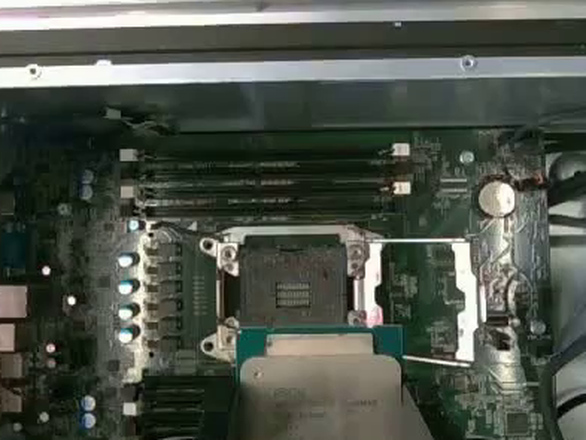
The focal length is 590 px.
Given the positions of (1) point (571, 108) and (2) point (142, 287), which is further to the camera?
(2) point (142, 287)

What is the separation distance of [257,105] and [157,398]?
16.9 cm

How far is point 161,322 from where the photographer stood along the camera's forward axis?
0.33 meters

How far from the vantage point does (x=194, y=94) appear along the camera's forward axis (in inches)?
10.39

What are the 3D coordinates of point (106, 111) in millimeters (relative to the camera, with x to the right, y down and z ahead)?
(-91, -53, 286)

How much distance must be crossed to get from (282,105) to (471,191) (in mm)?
126

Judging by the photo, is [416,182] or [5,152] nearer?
[5,152]

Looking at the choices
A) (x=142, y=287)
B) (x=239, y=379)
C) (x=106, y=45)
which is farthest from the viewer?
(x=142, y=287)

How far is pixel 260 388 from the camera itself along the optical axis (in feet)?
0.52

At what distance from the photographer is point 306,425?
0.519ft

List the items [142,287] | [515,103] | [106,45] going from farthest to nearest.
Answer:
1. [142,287]
2. [515,103]
3. [106,45]

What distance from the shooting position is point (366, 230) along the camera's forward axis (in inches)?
13.01

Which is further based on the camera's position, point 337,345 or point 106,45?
point 106,45

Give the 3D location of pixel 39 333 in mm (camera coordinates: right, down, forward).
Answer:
(-141, 63, 332)

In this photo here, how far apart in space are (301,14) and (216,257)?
0.16 meters

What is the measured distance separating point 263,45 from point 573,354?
0.720 feet

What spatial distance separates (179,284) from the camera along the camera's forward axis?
331mm

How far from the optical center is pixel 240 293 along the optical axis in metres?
0.33

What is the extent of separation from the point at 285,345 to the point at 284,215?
0.17 m

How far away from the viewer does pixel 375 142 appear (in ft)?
1.08

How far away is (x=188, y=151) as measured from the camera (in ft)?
1.09

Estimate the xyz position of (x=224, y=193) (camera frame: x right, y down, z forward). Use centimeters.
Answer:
(-3.8, -1.5, 33.2)

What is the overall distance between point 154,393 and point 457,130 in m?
0.22
